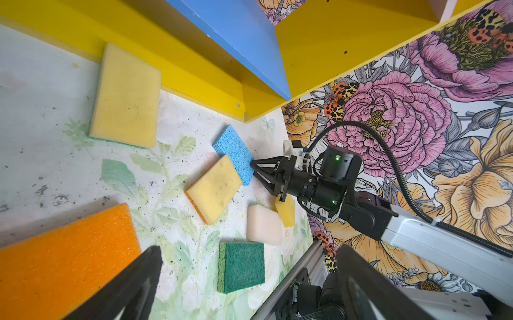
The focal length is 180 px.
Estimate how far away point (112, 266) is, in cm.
18.3
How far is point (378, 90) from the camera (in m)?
0.653
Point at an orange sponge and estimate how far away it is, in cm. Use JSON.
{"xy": [56, 268], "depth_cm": 15.3}
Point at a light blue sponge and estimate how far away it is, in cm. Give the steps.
Pixel: (228, 144)
Opposite edges: (220, 134), (252, 174)
Size in the image = √((252 - 220)² + (174 - 134)²) = 51 px
Physical size ≈ 12.0 cm
Depth = focal length × physical size / size in the image = 180 × 12.0 / 51 = 42.4 cm
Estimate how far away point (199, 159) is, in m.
0.339
